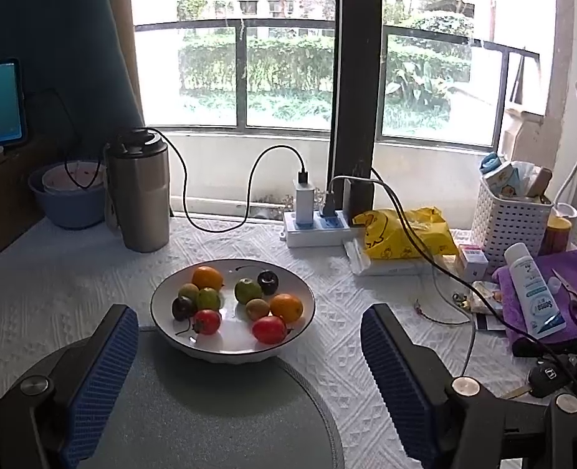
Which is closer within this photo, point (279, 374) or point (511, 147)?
point (279, 374)

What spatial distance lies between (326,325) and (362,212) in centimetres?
21.4

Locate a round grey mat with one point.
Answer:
(205,460)

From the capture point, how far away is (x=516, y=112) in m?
1.823

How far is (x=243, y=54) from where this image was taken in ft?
6.189

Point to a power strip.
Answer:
[314, 226]

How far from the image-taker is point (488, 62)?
1827mm

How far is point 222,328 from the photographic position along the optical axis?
1.312 feet

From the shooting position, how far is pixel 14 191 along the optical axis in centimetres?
50.0

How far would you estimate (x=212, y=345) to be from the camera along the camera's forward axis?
1.230 feet

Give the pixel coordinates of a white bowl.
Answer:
(230, 351)

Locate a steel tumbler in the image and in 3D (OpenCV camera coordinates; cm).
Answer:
(138, 195), at (-20.5, -5.2, 49.6)

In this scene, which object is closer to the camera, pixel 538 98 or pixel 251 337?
pixel 251 337

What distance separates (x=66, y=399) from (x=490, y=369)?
398 millimetres

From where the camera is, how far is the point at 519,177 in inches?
18.44

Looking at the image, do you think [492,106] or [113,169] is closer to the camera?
[113,169]

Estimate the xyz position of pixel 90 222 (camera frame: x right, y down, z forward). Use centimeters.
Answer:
(-32.6, -1.6, 57.3)

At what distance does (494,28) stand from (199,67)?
1.725 meters

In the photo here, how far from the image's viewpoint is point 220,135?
2051 millimetres

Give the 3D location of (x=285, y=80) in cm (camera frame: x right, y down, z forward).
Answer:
(-0.8, -83.2, 196.0)

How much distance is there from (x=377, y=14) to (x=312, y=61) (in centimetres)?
147.1
